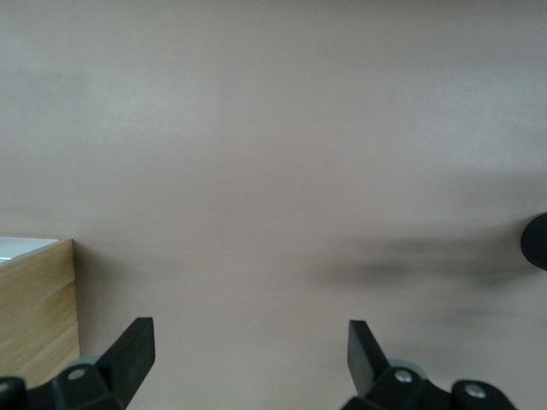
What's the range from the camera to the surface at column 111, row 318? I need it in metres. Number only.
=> 0.611
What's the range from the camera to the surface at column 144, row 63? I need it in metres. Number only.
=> 0.529
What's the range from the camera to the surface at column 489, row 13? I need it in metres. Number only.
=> 0.493
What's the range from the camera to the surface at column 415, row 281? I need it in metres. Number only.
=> 0.576
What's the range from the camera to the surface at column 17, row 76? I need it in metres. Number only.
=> 0.544
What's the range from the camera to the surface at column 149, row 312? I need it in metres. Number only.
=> 0.610
